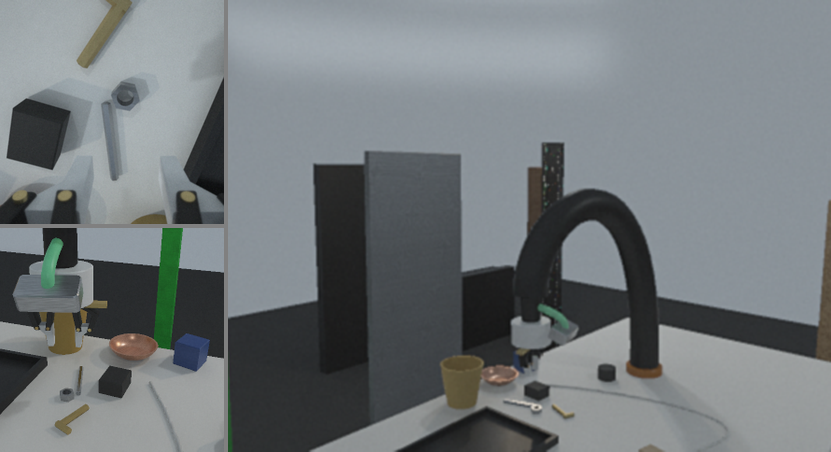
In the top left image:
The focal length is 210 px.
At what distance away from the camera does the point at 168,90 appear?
0.17 meters

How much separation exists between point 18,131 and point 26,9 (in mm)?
88

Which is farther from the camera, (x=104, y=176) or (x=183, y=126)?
(x=104, y=176)

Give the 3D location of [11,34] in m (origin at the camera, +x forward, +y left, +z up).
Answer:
(0.161, 0.073, 0.057)

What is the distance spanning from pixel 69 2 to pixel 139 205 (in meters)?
0.19

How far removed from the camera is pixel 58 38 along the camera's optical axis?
0.16 meters

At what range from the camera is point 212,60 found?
15.8 centimetres

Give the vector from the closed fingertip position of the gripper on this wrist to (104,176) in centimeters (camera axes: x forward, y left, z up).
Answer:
(10.4, 1.3, -3.5)

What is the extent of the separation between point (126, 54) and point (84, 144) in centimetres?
8.6

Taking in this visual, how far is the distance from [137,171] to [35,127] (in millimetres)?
99

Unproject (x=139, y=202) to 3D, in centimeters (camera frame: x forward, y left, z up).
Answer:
(21.3, -2.8, -9.0)

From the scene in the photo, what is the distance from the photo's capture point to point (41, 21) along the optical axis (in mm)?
156

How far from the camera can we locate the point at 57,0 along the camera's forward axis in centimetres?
15.0

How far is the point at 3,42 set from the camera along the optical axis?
163 mm

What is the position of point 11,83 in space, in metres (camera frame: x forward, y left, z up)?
(0.175, 0.080, 0.022)

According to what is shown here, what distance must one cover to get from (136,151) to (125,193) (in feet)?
0.16

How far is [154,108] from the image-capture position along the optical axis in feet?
0.57

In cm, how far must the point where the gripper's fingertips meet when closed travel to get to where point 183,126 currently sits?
9.7

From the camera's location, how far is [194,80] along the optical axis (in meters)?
0.16

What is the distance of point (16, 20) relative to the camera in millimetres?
157

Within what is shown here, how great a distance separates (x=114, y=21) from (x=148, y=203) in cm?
17.0
